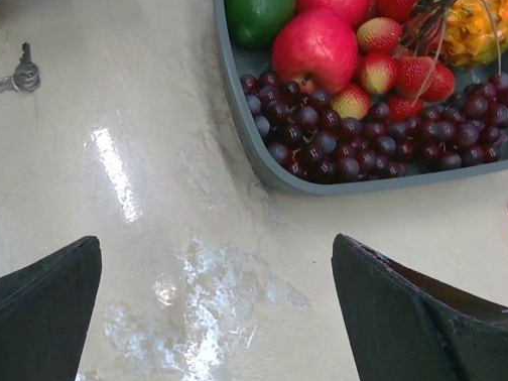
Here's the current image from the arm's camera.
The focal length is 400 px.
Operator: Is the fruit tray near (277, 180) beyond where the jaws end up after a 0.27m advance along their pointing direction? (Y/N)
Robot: N
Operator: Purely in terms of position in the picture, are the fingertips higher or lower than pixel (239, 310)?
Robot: In the picture, the fingertips appear higher than pixel (239, 310).
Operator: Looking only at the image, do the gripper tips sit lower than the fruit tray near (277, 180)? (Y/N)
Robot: Y.
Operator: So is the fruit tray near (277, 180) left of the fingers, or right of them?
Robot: Right, as far as I can tell.
